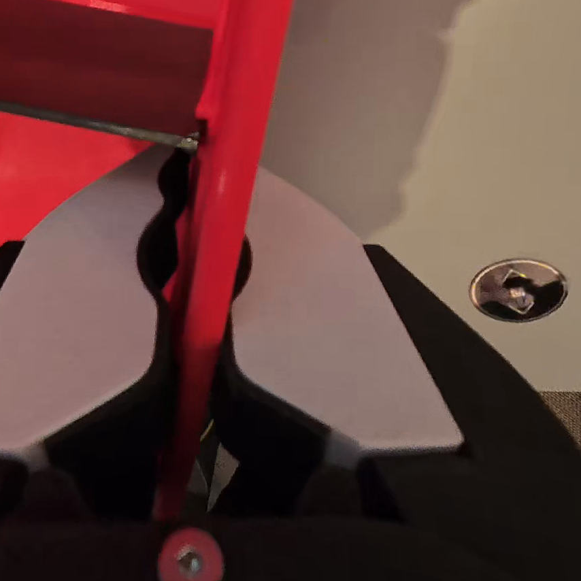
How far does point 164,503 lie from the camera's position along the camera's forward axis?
114mm

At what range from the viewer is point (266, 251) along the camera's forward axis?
0.312 feet

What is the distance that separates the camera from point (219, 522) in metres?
0.060

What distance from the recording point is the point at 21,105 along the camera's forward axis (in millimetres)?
85

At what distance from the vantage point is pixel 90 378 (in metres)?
0.072

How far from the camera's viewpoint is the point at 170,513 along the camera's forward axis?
0.116m

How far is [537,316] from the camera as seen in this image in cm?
25.4

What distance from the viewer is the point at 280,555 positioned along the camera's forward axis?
57 millimetres
